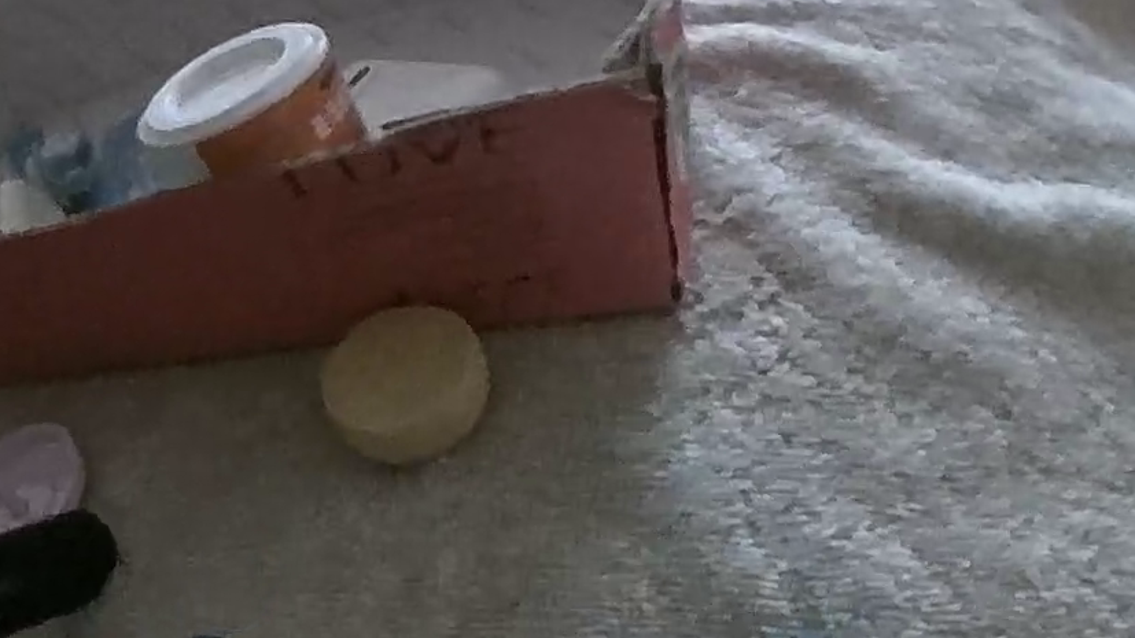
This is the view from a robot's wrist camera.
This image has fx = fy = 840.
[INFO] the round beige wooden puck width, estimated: 31 millimetres
